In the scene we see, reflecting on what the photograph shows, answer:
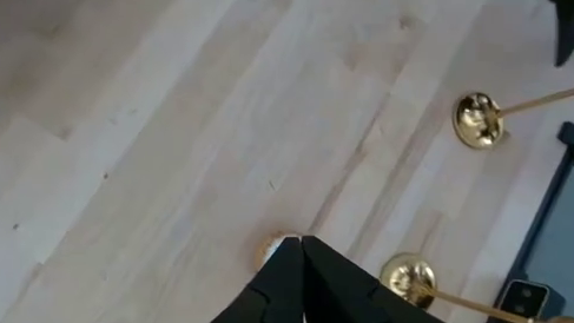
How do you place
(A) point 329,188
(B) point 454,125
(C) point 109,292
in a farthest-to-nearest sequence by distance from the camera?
(B) point 454,125, (A) point 329,188, (C) point 109,292

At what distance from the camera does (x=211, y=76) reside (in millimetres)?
373

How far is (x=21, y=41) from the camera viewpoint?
326mm

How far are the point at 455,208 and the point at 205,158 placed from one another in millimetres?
281

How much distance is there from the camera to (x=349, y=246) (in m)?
0.392

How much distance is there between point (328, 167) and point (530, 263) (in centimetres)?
27.3

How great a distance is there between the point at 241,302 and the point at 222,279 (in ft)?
0.988

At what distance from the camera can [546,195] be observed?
476 millimetres

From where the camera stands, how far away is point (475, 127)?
45.3cm

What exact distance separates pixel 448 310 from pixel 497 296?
0.067 metres

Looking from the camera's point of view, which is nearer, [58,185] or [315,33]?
[58,185]

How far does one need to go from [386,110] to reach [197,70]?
0.204 meters

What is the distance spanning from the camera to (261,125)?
0.381 meters

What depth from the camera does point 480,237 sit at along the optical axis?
1.444 ft

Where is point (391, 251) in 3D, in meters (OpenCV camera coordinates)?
(0.110, 0.095, 0.405)

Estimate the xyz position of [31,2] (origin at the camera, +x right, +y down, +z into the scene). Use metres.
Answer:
(-0.230, -0.143, 0.333)

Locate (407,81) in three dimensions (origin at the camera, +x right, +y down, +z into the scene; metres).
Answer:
(0.132, -0.088, 0.438)

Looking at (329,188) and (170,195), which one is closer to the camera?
(170,195)

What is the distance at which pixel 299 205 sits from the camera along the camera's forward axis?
15.04 inches

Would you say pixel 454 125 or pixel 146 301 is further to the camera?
pixel 454 125

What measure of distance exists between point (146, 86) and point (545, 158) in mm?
467

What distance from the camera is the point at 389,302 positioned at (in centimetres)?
6.7

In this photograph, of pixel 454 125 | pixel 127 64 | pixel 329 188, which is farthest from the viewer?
pixel 454 125
